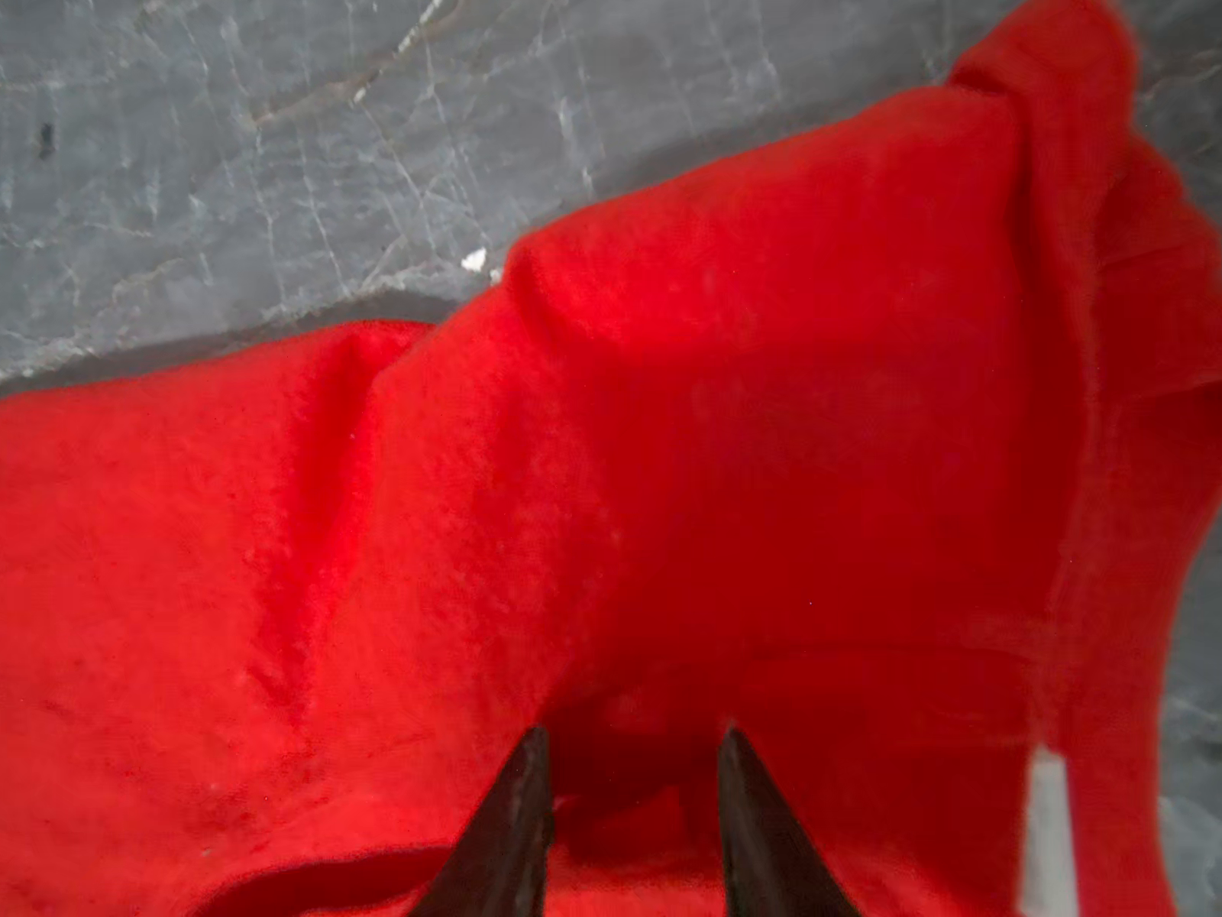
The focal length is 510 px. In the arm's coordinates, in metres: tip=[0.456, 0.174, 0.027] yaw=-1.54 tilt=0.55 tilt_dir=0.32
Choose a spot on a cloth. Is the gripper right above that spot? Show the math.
Cloth: pixel (806, 463)
Going straight down, the gripper lands at: (630, 749)
Gap right in the image ≈ 0.032 m
Gap up in the image ≈ 0.049 m
Image right, in the arm's axes = (cos(yaw), sin(yaw)) = (cos(-1.54), sin(-1.54)) = (0.031, -1.000)
Image up, in the arm's axes = (-sin(yaw), cos(yaw)) = (1.000, 0.031)
Move = gap right * image right + gap up * image up = 0.032 * (0.031, -1.000) + 0.049 * (1.000, 0.031) = (0.050, -0.030) m
New position = tip + move = (0.456, 0.174) + (0.050, -0.030) = (0.506, 0.144) m
Distance to move = sqrt(0.050^2 + (-0.030)^2) = 0.058 m
Lined up (within 0.02 m)? 0.058 >= 0.02, so no
